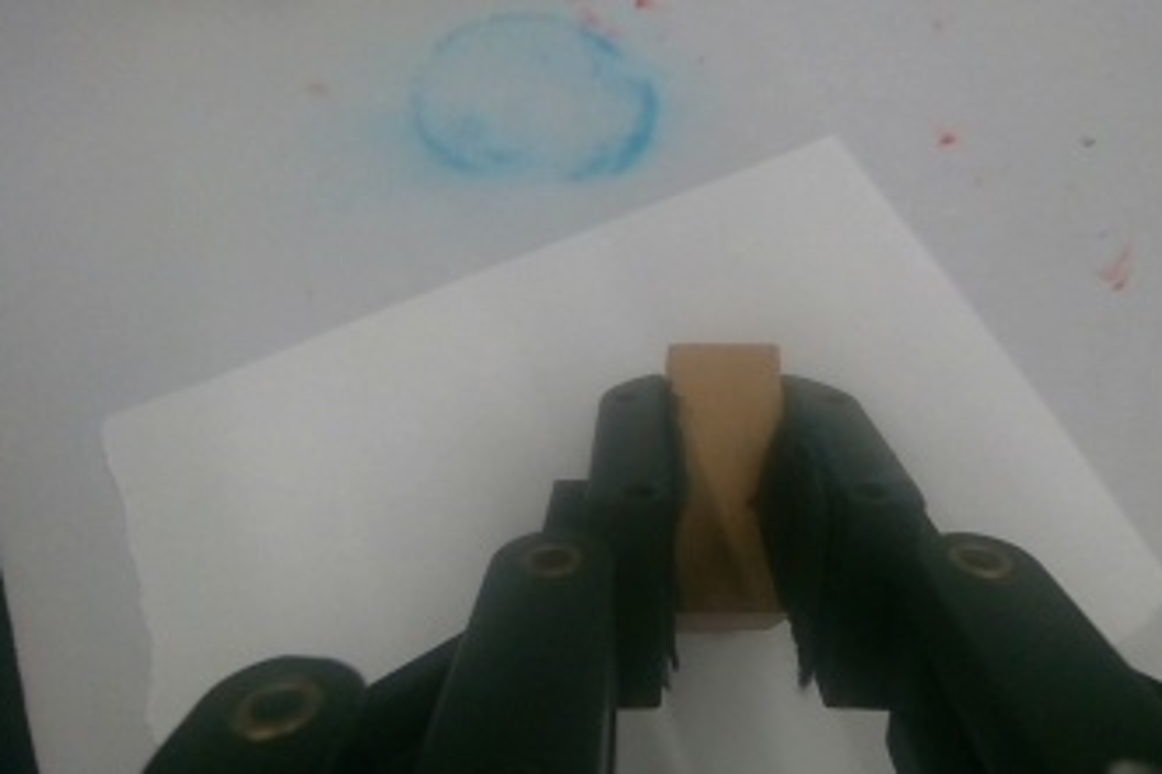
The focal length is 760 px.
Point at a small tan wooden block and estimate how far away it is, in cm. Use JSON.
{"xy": [719, 502], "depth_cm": 9.6}
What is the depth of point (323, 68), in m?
0.15
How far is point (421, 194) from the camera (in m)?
0.14
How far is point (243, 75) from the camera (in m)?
0.15
